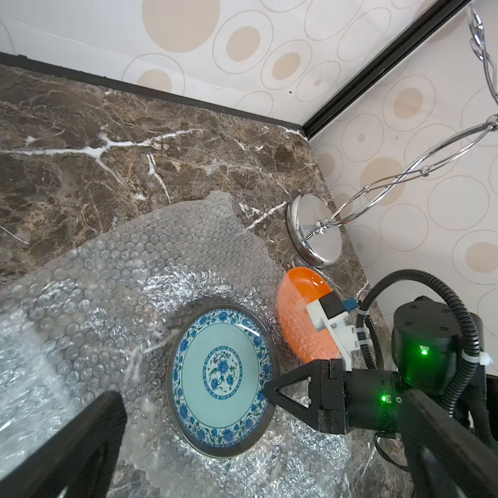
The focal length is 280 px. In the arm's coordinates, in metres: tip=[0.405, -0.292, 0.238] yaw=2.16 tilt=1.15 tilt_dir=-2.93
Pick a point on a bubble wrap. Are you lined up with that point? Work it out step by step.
Bubble wrap: at (109, 301)
Where the gripper would land if it went straight down: (97, 419)
Gap right in the image ≈ -0.016 m (as if seen from straight overhead; perspective puts the point's pixel right of the landing spot)
Gap up in the image ≈ 0.096 m
Image right, in the arm's axes = (cos(yaw), sin(yaw)) = (cos(2.16), sin(2.16)) = (-0.556, 0.831)
Image up, in the arm's axes = (-sin(yaw), cos(yaw)) = (-0.831, -0.556)
Move = gap right · image right + gap up · image up = -0.016 · (-0.556, 0.831) + 0.096 · (-0.831, -0.556) = (-0.071, -0.067) m
Target = tip + move = (0.405, -0.292) + (-0.071, -0.067) = (0.334, -0.359) m
Length of the move = √((-0.071)² + (-0.067)²) = 0.098 m
Lined up (within 0.02 m)? 0.098 ≥ 0.02, so no
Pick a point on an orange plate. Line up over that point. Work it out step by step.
Orange plate: at (303, 286)
Where the gripper would land if it went straight down: (97, 419)
Gap right in the image ≈ 0.253 m
Gap up in the image ≈ 0.179 m
Image right, in the arm's axes = (cos(yaw), sin(yaw)) = (cos(2.16), sin(2.16)) = (-0.556, 0.831)
Image up, in the arm's axes = (-sin(yaw), cos(yaw)) = (-0.831, -0.556)
Move = gap right · image right + gap up · image up = 0.253 · (-0.556, 0.831) + 0.179 · (-0.831, -0.556) = (-0.289, 0.111) m
Target = tip + move = (0.405, -0.292) + (-0.289, 0.111) = (0.116, -0.181) m
Length of the move = √((-0.289)² + 0.111²) = 0.310 m
Lined up to begin with (within 0.02 m)? 0.310 ≥ 0.02, so no
